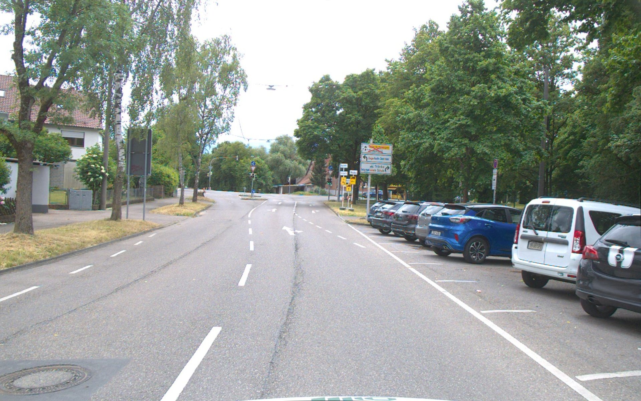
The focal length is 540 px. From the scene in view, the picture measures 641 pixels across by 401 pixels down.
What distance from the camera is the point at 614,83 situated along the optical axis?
14.7 metres

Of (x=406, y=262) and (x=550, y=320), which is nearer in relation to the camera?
(x=550, y=320)

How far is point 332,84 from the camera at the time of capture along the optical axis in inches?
2215

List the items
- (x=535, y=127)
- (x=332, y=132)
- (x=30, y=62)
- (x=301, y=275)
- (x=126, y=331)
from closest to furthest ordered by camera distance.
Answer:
(x=126, y=331) < (x=301, y=275) < (x=30, y=62) < (x=535, y=127) < (x=332, y=132)

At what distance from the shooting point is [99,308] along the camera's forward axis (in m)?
7.66

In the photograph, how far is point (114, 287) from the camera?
30.5ft

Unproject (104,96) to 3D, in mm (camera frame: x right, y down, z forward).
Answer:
(-9048, -3940, 22031)

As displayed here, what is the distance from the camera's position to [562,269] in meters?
9.03

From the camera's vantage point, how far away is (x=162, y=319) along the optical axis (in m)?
6.88

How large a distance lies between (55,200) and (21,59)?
70.4 ft

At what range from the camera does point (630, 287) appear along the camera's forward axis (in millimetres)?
6769

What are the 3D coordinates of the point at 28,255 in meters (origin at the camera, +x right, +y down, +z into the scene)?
(-6.91, 1.29, 12.53)

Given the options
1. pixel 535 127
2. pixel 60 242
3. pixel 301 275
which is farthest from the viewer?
pixel 535 127

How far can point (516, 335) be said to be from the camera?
6.03 meters

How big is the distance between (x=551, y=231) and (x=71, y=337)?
7585 mm

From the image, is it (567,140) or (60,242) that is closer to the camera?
(60,242)

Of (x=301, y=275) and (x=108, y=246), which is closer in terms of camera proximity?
(x=301, y=275)

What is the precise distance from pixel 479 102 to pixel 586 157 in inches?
268

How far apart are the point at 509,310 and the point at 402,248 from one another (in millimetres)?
8426

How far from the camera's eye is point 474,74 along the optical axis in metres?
27.7

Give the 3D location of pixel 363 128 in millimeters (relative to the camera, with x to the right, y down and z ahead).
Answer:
(3825, -6693, 55357)

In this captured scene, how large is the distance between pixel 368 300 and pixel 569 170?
3177 centimetres

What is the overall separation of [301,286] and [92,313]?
3.47 metres
